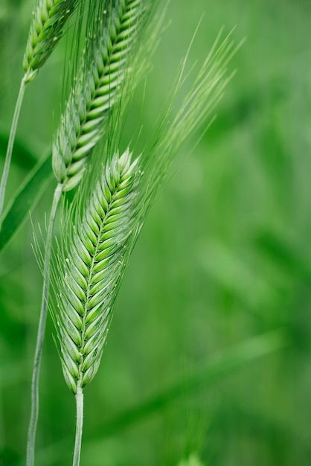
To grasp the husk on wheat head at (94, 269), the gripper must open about 24 mm.
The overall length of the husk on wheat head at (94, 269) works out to 90 mm.
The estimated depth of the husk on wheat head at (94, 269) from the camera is 320 mm.
